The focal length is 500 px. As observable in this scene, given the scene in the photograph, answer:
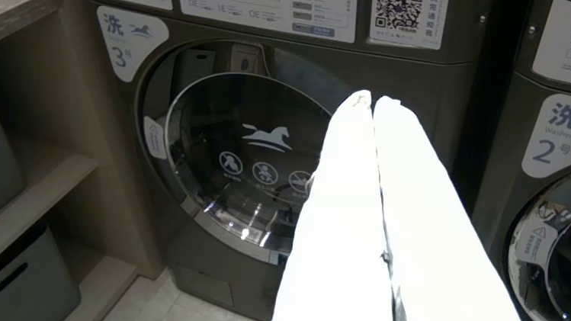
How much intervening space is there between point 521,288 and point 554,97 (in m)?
0.40

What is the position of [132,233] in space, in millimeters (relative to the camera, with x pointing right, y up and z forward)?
(-393, -188, 1336)

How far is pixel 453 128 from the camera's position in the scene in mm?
761

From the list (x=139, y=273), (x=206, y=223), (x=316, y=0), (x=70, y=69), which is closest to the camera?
(x=316, y=0)

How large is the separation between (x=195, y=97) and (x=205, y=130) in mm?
77

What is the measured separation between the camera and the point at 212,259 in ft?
4.04

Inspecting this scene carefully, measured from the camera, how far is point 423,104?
0.74 metres

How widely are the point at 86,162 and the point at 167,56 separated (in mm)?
447

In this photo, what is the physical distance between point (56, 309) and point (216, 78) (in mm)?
803

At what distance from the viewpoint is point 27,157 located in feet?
3.92

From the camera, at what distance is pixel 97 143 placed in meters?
1.14

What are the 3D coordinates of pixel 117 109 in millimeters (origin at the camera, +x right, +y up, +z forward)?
(-344, 106, 1057)

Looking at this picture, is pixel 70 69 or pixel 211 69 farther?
pixel 70 69

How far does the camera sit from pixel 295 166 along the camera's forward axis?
933 millimetres

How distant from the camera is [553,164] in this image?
2.277 ft

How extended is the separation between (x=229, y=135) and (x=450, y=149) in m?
0.41

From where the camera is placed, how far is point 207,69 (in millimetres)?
862

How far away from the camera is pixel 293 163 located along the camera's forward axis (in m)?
0.93

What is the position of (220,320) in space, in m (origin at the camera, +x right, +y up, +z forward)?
(-0.169, -0.424, 1.355)

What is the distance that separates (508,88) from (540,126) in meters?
0.07

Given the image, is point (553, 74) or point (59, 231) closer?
point (553, 74)

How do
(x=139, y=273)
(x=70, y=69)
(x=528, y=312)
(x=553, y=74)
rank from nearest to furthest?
(x=553, y=74)
(x=528, y=312)
(x=70, y=69)
(x=139, y=273)

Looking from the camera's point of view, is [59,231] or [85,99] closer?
[85,99]
